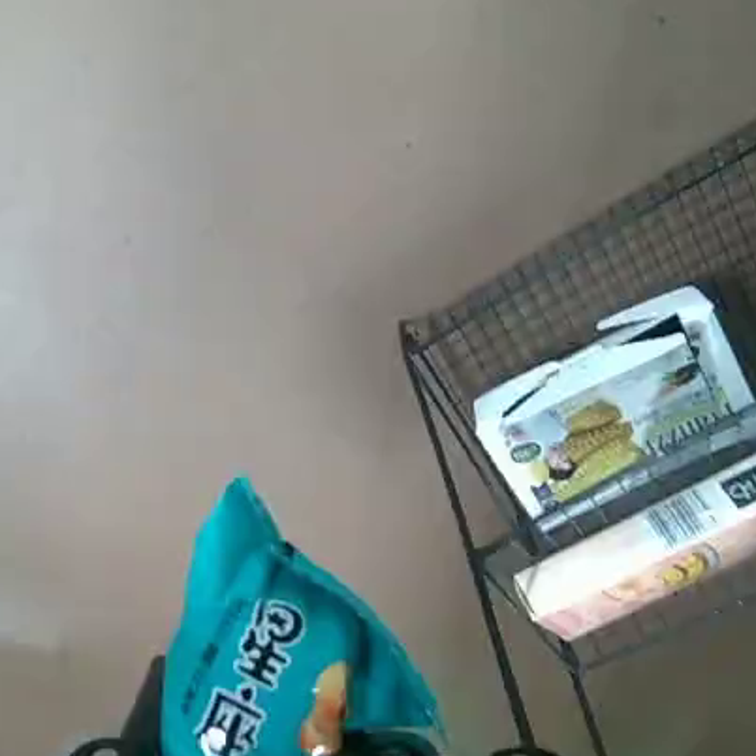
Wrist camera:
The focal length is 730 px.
**Question:** Estimate the physical length of the boxed snack seen at 600,409 from the picture. Measure in millimetres.
**Answer:** roughly 156 mm

**Question:** Is the long blue packet seen at 271,630 farther from the camera than the boxed snack seen at 600,409, or is it the other way around?
**Answer:** the boxed snack

**Question:** Set the gripper width for the boxed snack seen at 600,409: how wide is it (millimetres)?
**Answer:** roughly 82 mm

